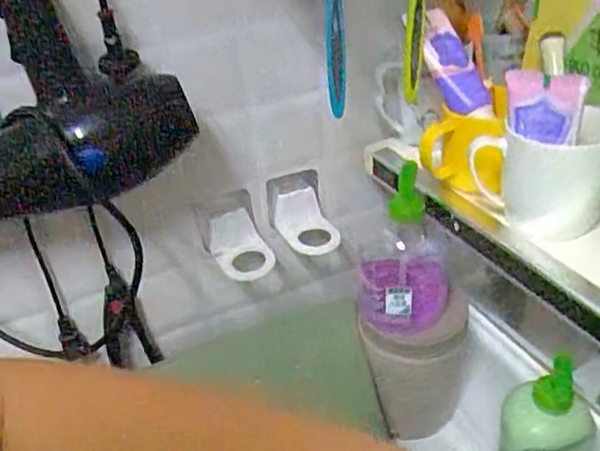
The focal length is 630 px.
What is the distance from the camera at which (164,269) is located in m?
0.631

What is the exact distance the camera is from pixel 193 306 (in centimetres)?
66.7

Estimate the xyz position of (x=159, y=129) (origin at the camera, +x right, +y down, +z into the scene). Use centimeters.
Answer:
(-11.0, -7.5, 48.8)

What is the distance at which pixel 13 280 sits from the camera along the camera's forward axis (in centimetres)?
55.5

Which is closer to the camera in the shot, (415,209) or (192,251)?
(415,209)

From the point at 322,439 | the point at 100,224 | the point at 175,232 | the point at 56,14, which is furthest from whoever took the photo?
the point at 175,232

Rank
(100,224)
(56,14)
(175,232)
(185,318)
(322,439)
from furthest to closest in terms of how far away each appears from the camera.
(185,318) → (175,232) → (100,224) → (56,14) → (322,439)

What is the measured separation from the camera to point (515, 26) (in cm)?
59.1

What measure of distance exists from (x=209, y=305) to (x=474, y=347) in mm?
287

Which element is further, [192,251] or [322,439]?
[192,251]

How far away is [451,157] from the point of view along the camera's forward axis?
0.539 metres

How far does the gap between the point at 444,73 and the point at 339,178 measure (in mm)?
171

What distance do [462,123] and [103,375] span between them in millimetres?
349

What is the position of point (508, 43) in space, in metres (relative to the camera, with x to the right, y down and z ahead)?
(0.194, -0.169, 0.597)

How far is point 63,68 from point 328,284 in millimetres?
375

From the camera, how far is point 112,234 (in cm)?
56.0

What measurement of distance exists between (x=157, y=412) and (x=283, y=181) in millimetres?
364

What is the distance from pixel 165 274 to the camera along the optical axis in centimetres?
63.5

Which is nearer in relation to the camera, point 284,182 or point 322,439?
point 322,439

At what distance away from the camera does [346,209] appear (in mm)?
674

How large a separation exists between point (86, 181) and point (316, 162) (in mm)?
244

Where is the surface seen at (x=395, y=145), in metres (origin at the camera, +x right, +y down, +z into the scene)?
(0.097, -0.081, 0.649)

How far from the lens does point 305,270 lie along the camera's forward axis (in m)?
0.718
